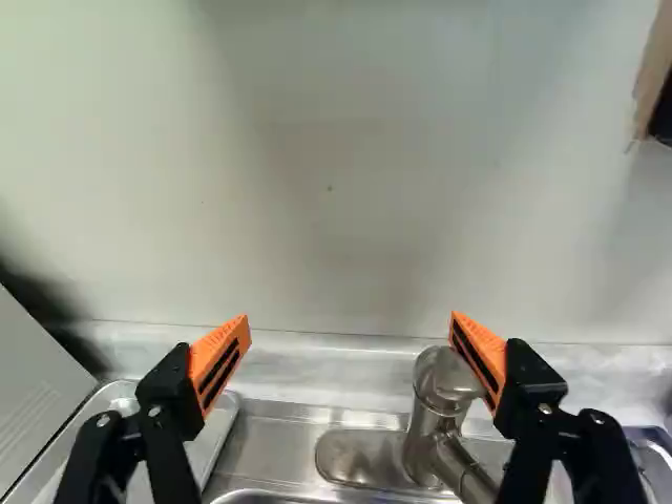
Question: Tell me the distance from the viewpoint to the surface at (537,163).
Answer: Approximately 19.2 centimetres

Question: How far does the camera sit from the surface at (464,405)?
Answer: Approximately 18.6 centimetres

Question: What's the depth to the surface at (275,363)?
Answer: Approximately 33.3 centimetres

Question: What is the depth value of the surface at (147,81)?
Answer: Approximately 18.0 centimetres

